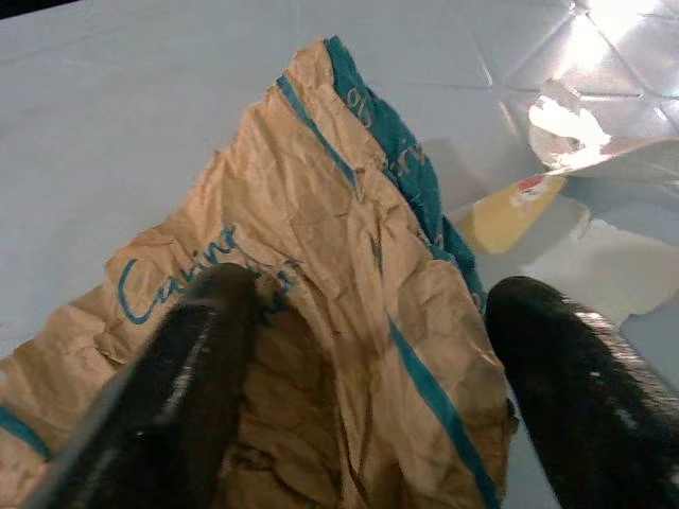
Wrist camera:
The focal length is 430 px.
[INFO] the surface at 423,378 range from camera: 0.072 meters
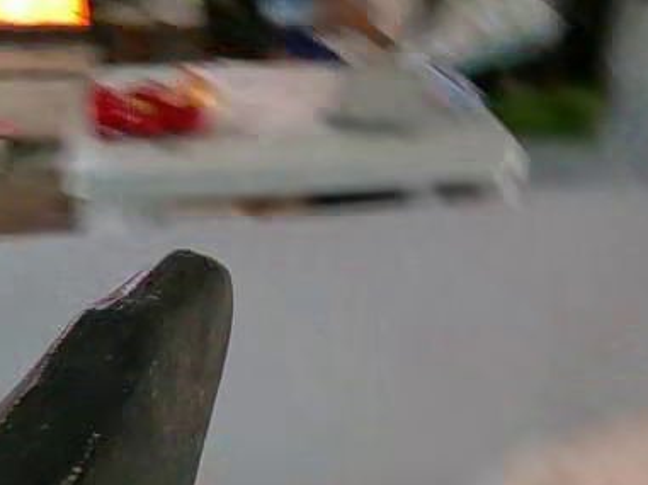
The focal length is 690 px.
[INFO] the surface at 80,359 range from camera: 0.070 meters
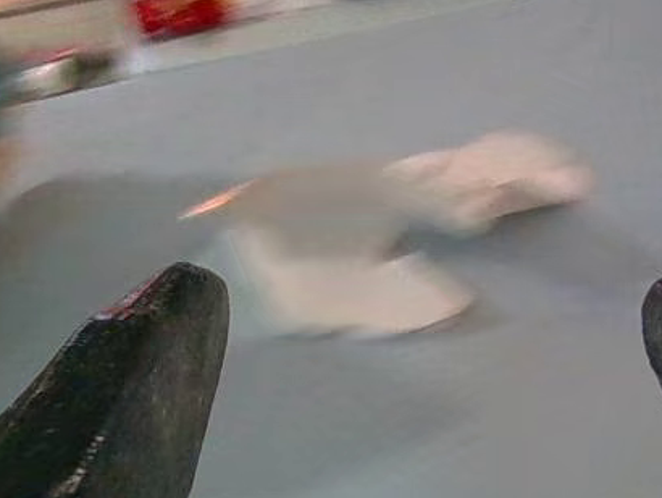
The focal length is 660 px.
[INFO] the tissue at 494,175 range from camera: 0.286 meters
